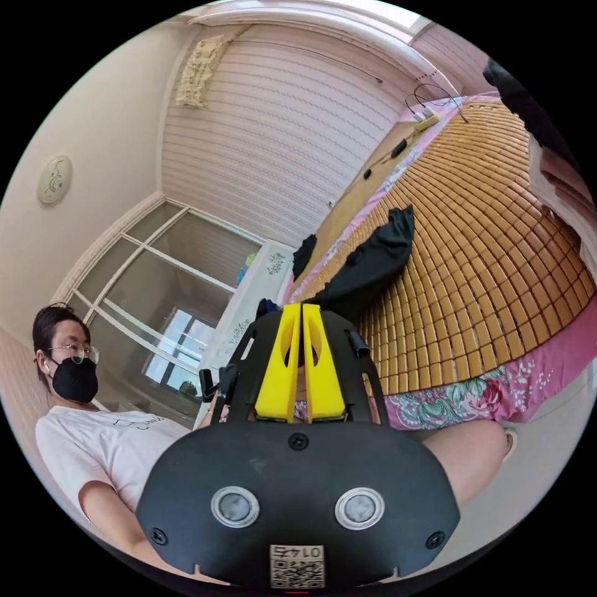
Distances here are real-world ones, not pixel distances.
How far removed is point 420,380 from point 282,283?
1.960 metres

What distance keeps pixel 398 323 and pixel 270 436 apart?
434mm

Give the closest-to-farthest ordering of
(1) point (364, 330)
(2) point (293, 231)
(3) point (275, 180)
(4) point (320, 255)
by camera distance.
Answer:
(1) point (364, 330) < (4) point (320, 255) < (3) point (275, 180) < (2) point (293, 231)

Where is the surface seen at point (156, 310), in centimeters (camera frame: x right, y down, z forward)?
(-163.0, 6.9, 159.2)

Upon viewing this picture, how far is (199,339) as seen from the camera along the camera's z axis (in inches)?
67.58

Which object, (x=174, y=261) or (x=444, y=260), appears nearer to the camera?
(x=444, y=260)

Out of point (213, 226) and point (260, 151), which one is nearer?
point (260, 151)

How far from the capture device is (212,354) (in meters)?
1.547

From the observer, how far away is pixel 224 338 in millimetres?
1640

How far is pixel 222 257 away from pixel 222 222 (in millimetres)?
628

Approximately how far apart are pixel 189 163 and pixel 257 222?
1.352 metres

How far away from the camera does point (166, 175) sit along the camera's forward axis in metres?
1.756

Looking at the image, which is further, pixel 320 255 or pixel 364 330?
pixel 320 255

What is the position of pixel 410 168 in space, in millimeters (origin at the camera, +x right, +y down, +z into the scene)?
(524, -636, 570)

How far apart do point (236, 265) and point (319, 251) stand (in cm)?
131.5

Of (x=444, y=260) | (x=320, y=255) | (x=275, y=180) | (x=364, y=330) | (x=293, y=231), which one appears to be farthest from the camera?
(x=293, y=231)

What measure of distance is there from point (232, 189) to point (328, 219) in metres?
1.374

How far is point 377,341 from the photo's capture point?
17.22 inches

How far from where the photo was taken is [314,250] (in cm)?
178.7

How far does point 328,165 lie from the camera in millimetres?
1533

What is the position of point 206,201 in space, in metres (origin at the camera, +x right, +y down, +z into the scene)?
(-1.389, -1.541, 2.133)

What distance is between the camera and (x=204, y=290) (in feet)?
6.381

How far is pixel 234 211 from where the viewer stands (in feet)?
7.336
